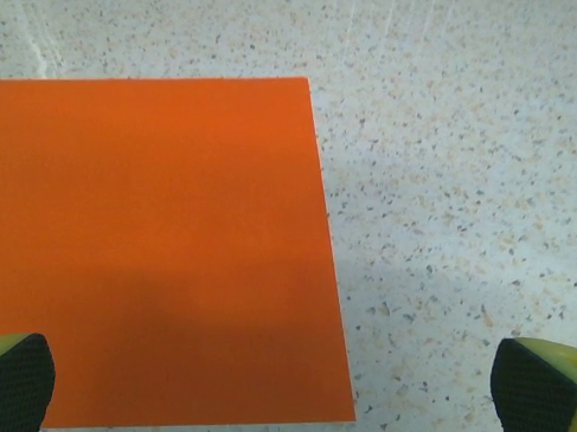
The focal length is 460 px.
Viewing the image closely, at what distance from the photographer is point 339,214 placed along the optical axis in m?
0.219

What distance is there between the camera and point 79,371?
16.7 centimetres

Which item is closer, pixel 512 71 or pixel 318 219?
pixel 318 219

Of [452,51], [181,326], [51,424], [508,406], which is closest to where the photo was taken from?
[508,406]

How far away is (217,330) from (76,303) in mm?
59

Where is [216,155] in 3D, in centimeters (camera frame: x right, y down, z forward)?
(-3.8, -3.2, 23.8)

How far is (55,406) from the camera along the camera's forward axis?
0.523ft

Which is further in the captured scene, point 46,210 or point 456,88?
point 456,88

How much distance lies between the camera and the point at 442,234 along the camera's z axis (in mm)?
215

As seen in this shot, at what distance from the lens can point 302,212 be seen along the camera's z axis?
0.218 m

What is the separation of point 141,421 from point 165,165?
0.122 m

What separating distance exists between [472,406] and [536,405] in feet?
0.314

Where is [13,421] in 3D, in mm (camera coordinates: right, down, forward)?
(-49, 37, 81)

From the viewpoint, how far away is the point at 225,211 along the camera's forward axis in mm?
216

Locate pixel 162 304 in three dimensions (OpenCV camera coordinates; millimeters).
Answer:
(-51, 36, 185)

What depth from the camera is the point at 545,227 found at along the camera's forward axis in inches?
8.68

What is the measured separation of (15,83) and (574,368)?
30.5 cm

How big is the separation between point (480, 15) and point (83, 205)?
0.308 m

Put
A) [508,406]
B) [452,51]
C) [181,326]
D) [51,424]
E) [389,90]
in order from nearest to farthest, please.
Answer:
1. [508,406]
2. [51,424]
3. [181,326]
4. [389,90]
5. [452,51]

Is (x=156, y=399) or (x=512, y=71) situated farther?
(x=512, y=71)

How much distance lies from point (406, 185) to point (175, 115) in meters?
0.132

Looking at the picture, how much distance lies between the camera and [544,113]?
27.3cm

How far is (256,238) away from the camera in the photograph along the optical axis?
20.8 cm
